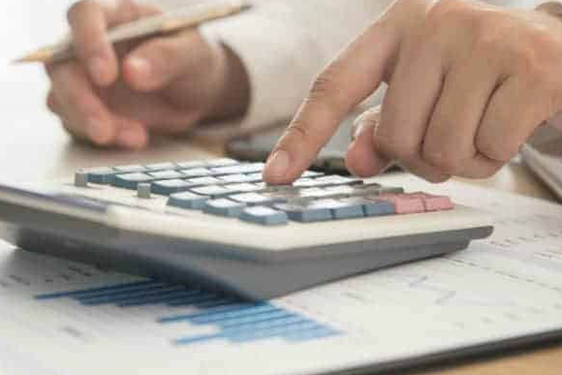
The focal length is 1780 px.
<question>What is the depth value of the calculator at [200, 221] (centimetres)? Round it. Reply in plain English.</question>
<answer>Roughly 47 cm.</answer>
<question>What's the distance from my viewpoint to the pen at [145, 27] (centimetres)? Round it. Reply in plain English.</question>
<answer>The pen at [145, 27] sits about 76 cm away.</answer>
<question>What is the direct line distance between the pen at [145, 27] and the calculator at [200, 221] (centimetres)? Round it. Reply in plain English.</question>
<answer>I'd say 29 cm.</answer>
